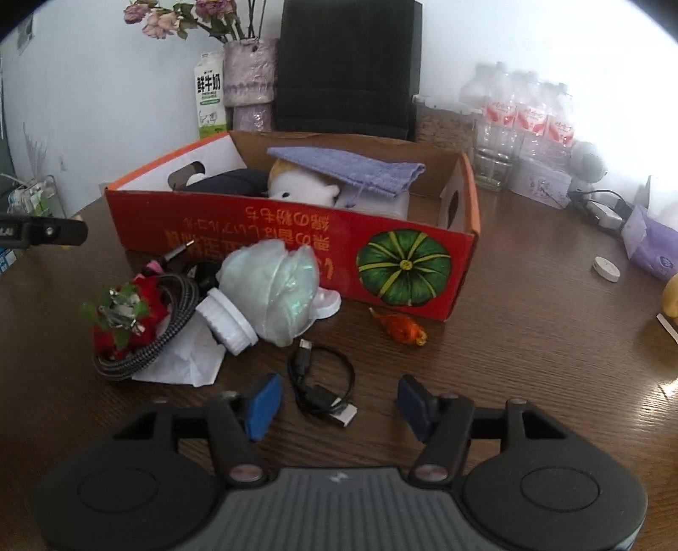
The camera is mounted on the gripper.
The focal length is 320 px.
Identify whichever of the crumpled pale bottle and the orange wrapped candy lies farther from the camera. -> The orange wrapped candy
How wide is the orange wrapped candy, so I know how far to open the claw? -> 0.017m
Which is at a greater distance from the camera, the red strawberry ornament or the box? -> The box
